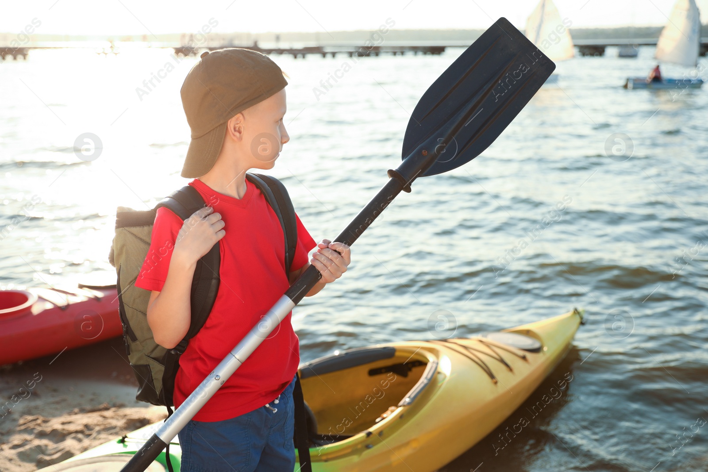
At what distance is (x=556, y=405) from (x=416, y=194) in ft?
23.1

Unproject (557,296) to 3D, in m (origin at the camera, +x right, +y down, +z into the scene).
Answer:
(2.42, 0.72, 6.46)

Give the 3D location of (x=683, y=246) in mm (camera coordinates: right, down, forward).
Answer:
(4927, 152, 8133)

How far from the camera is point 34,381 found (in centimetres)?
436

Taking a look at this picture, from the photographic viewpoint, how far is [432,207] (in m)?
10.1

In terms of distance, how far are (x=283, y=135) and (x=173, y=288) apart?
495 mm

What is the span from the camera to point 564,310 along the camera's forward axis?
6.14m

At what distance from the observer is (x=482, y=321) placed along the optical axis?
230 inches

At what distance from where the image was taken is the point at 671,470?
3.79m

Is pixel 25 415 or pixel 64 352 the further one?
pixel 64 352

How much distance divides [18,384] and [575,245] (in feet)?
23.0

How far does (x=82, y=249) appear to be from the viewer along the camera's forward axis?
7504 mm

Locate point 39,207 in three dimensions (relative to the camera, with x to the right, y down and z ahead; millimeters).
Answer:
(-5566, -501, 9641)

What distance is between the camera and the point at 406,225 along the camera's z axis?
9.00 metres

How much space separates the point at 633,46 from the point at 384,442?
277 ft

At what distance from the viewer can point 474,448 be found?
3.76m

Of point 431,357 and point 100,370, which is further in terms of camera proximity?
point 100,370

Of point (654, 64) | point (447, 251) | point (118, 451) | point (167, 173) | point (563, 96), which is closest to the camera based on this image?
point (118, 451)

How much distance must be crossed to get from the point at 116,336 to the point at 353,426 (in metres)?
2.65

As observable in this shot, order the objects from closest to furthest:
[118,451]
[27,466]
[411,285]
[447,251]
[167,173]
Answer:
1. [118,451]
2. [27,466]
3. [411,285]
4. [447,251]
5. [167,173]

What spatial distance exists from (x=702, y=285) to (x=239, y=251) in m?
6.89

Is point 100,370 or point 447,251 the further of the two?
point 447,251

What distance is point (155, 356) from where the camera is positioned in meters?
1.48
